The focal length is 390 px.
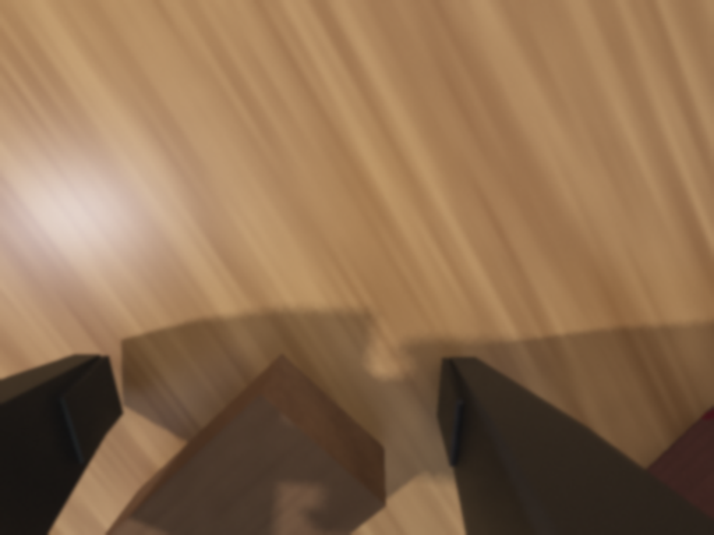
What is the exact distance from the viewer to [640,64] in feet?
0.24

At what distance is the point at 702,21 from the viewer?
7.1cm

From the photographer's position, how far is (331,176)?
81 mm

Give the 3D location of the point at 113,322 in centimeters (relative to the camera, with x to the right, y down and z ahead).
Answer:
(-5.6, 1.3, 9.0)

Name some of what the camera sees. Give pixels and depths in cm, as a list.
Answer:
- block (267, 468): 7.7 cm

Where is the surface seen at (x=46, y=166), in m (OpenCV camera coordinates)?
(-0.065, -0.021, 0.083)

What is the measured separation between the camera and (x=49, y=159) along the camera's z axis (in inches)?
3.24

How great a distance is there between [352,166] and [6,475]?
7.8 centimetres

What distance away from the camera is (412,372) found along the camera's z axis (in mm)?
90

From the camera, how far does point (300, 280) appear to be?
0.09m

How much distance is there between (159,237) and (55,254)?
0.02 m

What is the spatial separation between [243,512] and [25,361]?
63 millimetres

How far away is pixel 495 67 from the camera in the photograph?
0.245ft

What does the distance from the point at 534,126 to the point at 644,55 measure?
0.89 inches

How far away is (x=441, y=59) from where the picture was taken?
7.5 centimetres
